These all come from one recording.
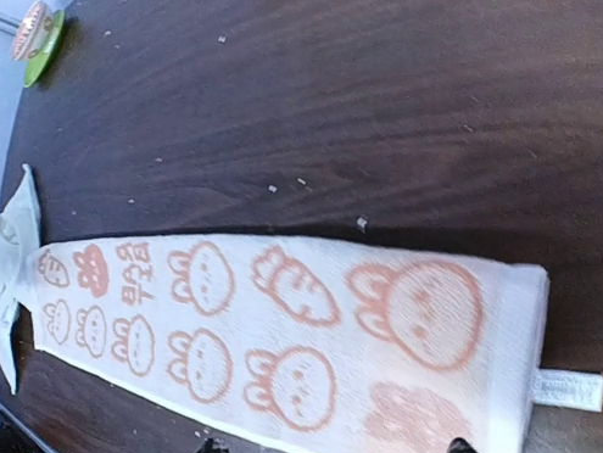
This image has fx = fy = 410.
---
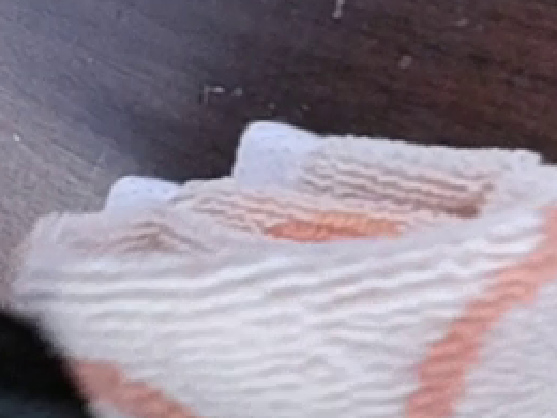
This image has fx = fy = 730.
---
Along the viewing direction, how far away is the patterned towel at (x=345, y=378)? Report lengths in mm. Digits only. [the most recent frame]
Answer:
56
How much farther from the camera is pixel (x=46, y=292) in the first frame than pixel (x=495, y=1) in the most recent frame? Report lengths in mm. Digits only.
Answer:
305
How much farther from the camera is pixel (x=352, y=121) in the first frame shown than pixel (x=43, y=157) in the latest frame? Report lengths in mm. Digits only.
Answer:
87
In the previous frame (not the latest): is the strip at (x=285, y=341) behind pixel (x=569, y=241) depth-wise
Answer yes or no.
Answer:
Yes.
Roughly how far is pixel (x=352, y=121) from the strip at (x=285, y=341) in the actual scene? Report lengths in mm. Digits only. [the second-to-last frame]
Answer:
130
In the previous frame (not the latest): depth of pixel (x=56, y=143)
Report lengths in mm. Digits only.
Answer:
477
